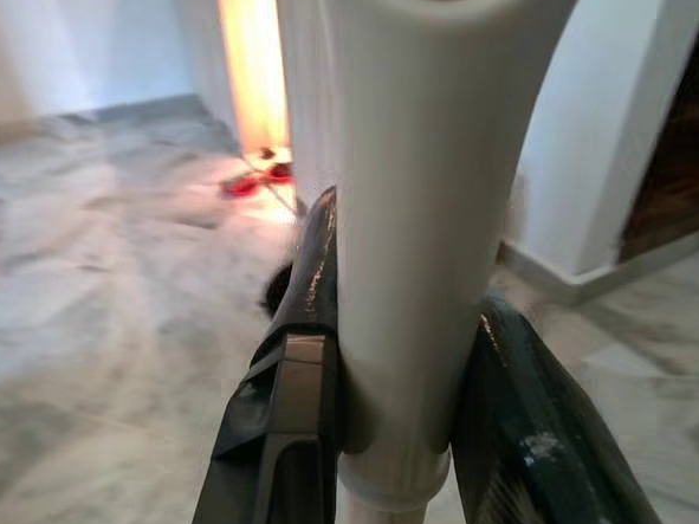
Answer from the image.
depth of the surface at (1, 477)
Reply in plain English. Answer: The depth is 91.7 centimeters.
I'd like the distance from the camera to the surface at (486, 322). Reply in plain English. Answer: The camera is 7.5 centimeters from the surface at (486, 322).
How far away from the viewer does the surface at (348, 473) sit? Reply in plain English. Answer: Estimated at 8.7 centimeters.
Report the depth value at the surface at (667, 416). Reply in plain English. Answer: The surface at (667, 416) sits about 95.4 centimeters away.
which is nearer, the surface at (666, 416) or the surface at (505, 91)
Reply in plain English. Answer: That would be the surface at (505, 91).
Does the surface at (143, 437) sit beyond the 50 centimeters mark from the camera? Answer yes or no. Answer: Yes
Quick check: how far is the surface at (1, 477) from the surface at (143, 437)? Reply in plain English. Answer: I'd say 25.4 centimeters.
